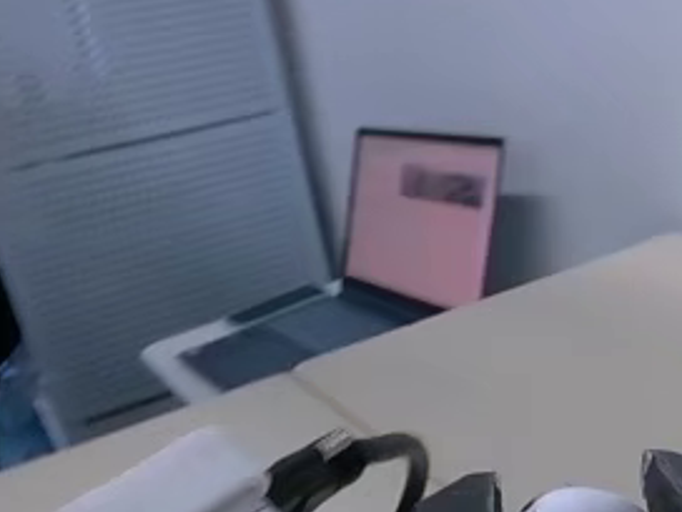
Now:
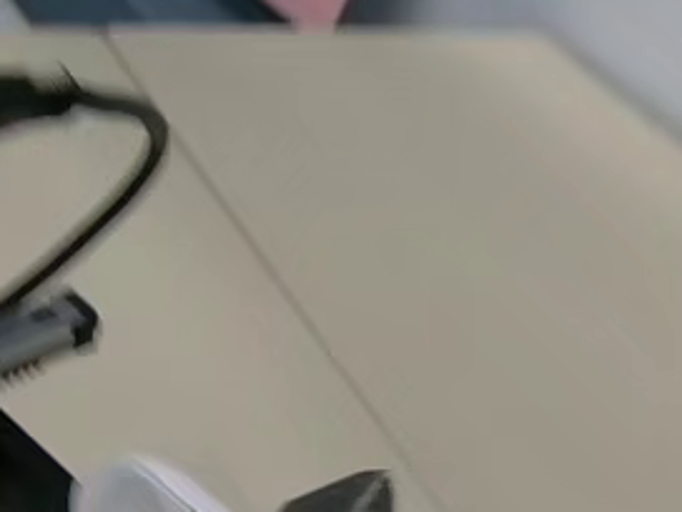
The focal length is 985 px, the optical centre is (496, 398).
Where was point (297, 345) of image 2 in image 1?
out of view
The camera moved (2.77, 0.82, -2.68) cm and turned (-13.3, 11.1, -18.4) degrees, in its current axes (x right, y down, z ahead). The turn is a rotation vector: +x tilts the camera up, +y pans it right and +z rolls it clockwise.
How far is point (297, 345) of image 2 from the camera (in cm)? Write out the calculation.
Same point in image 1: out of view, so can't triangulate
Estimated depth ≈ 45.6 cm
